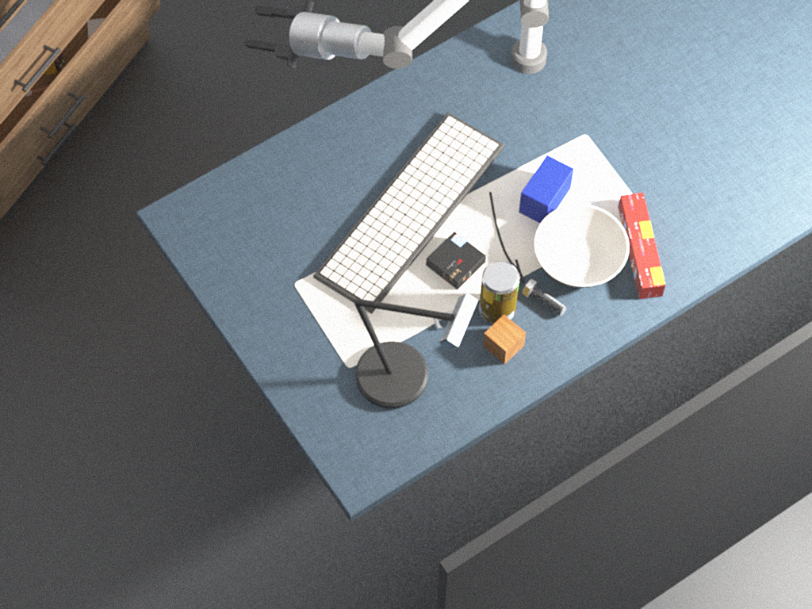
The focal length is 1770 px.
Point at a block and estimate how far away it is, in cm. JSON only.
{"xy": [545, 189], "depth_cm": 322.5}
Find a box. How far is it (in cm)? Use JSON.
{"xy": [456, 260], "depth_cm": 320.5}
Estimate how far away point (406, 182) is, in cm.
329.9
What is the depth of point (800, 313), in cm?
387.0
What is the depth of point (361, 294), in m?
3.184
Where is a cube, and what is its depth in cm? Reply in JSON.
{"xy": [504, 338], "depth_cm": 310.6}
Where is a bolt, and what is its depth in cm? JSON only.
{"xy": [543, 296], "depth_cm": 317.8}
